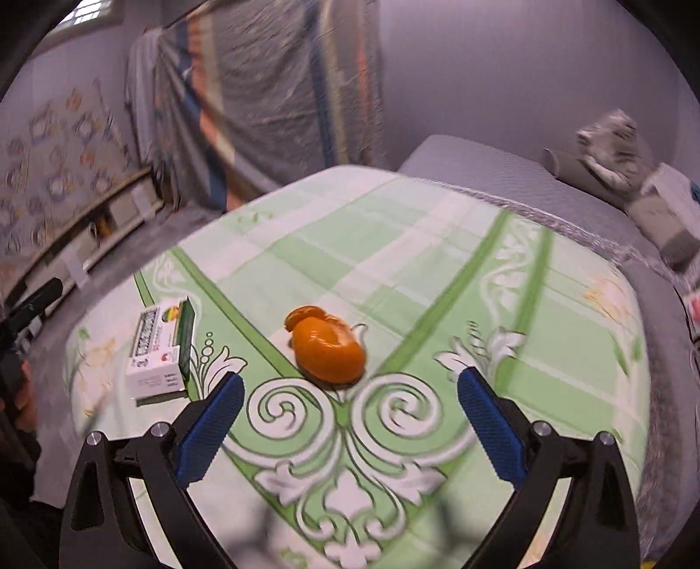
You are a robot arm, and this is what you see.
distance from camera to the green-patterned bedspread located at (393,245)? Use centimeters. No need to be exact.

Depth: 34 centimeters.

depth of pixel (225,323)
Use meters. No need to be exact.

Somewhere near 0.26 meters.

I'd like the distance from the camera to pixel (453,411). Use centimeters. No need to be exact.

Pixel (453,411) sits about 18 centimeters away.

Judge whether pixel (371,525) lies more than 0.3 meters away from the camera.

no

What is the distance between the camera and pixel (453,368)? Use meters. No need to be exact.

Roughly 0.21 meters.

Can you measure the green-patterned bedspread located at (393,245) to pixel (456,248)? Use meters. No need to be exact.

Around 0.08 meters.

